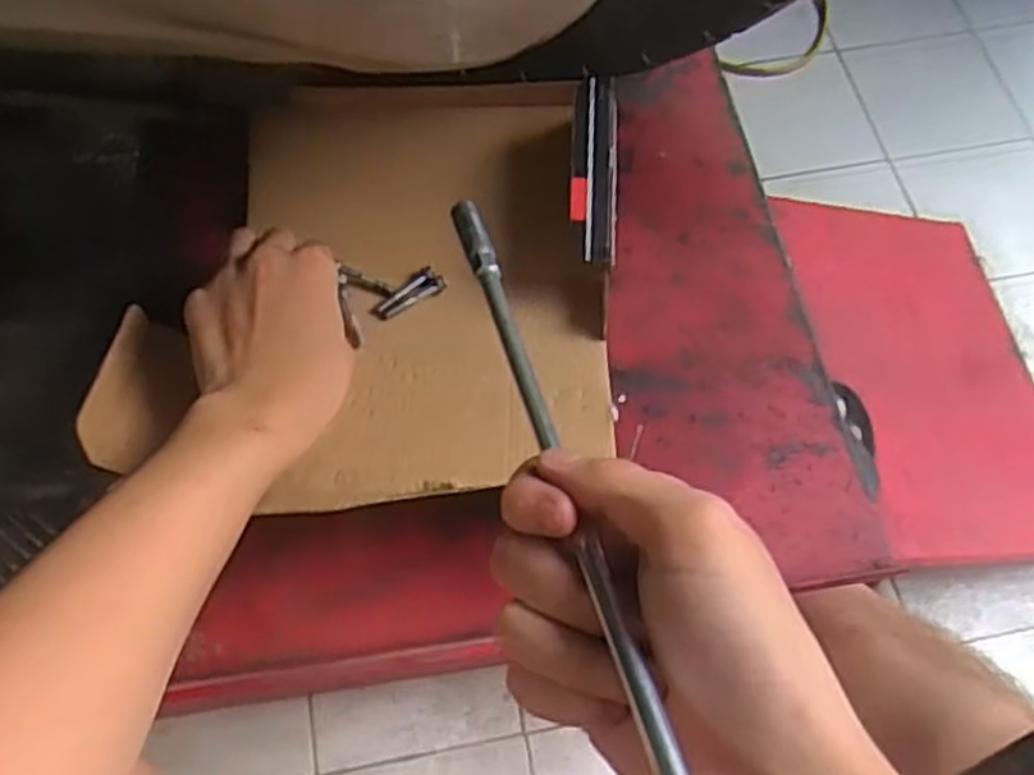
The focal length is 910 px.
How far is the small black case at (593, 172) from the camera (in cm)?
50.7
